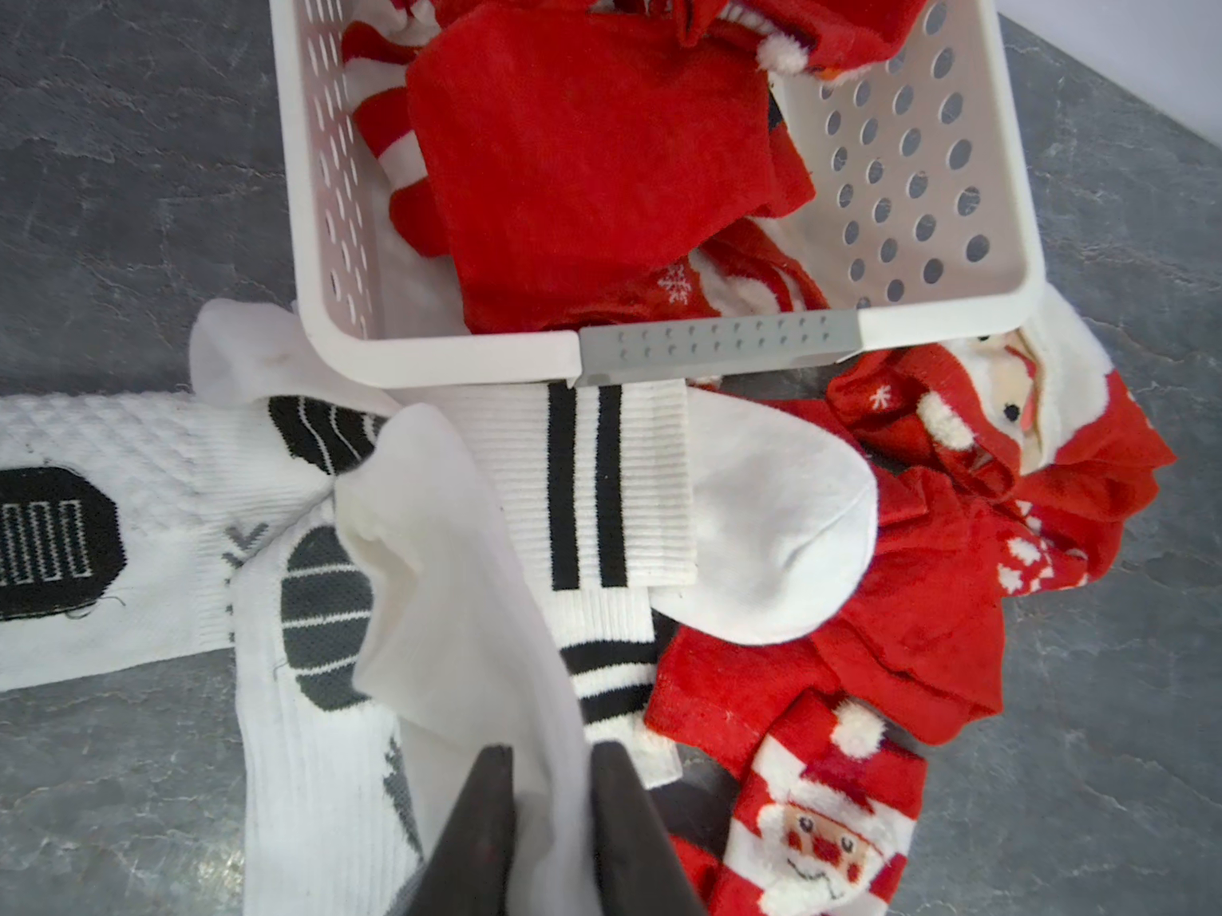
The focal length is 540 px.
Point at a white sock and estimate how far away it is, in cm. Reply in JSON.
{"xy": [786, 510], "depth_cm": 18.0}
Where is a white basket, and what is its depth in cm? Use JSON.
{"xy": [914, 230], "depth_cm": 19.2}
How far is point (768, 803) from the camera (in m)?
0.199
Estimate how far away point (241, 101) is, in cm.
21.0
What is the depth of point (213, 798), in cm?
18.6
